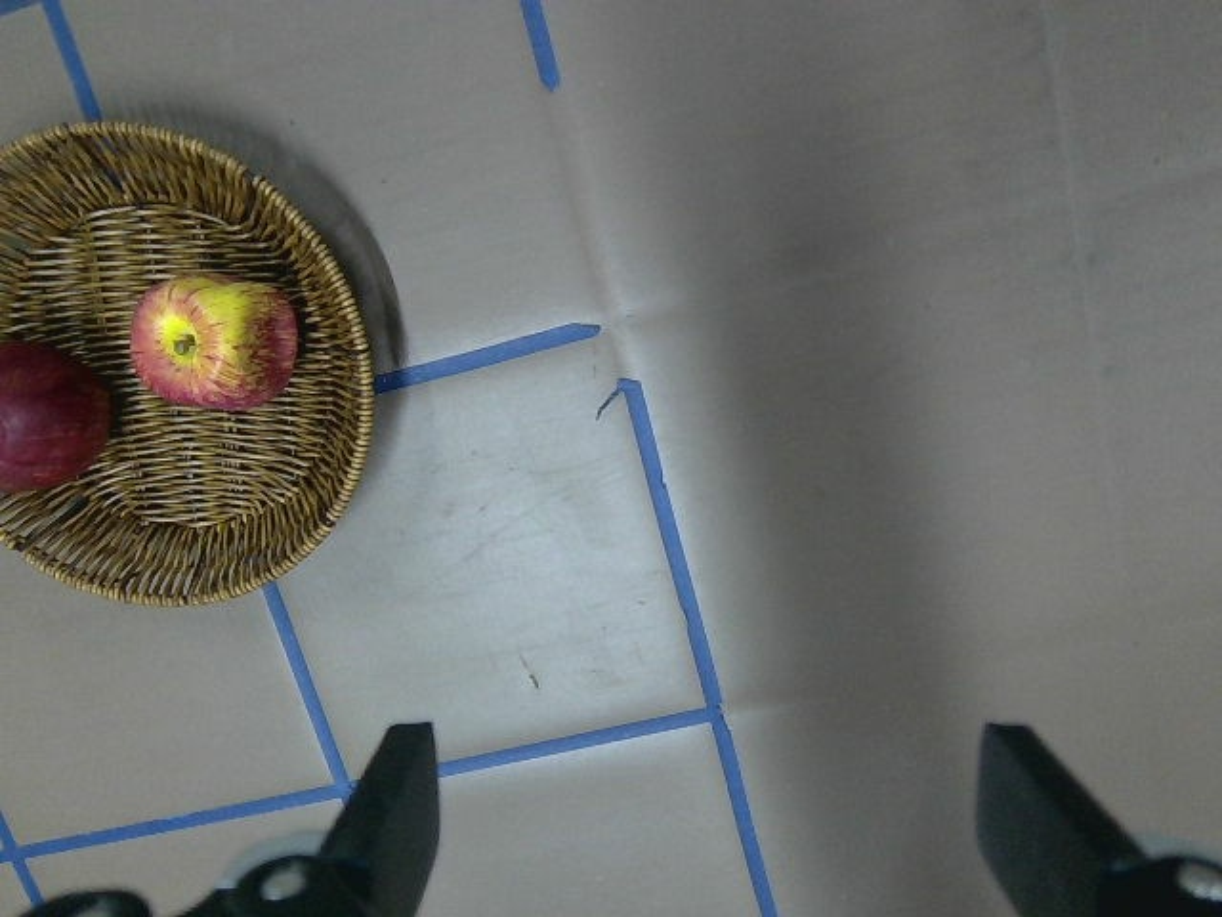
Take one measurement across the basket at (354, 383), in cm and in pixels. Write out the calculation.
True span ≈ 24.2 cm
Edge pixels: (187, 136), (187, 604)
Apparent span = 604 − 136 = 468 px
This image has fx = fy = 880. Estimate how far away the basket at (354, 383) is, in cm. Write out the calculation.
Depth = focal length × true span / apparent span = 880 × 24.2 / 468 = 45.5 cm
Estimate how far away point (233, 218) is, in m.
0.459
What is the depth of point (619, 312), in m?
0.468
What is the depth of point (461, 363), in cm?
48.0
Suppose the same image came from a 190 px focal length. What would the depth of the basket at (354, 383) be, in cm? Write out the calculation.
Depth = focal length × true span / apparent span = 190 × 24.2 / 468 = 9.8 cm
